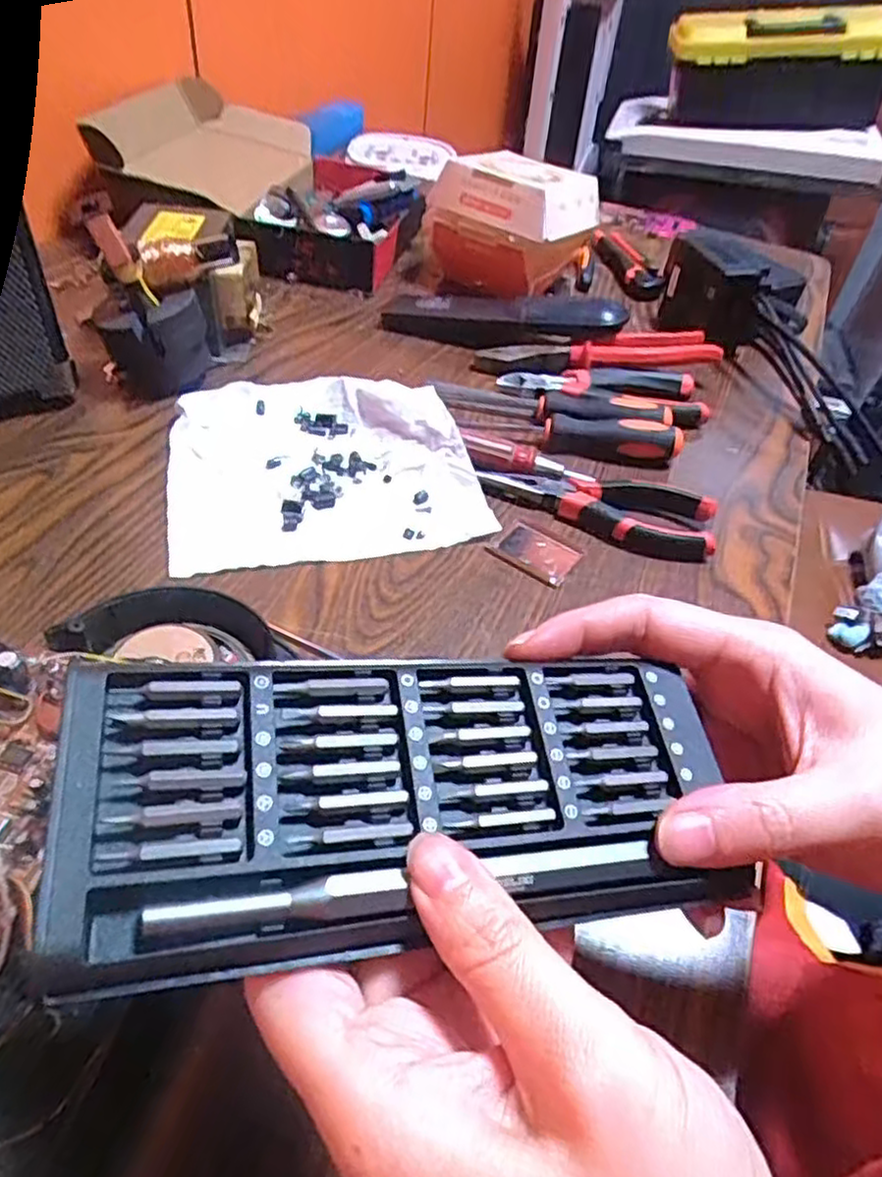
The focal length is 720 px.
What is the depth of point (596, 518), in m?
0.451
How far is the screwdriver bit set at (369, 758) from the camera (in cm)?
16.4
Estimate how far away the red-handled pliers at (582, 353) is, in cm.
58.2
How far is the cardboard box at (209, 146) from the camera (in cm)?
77.0
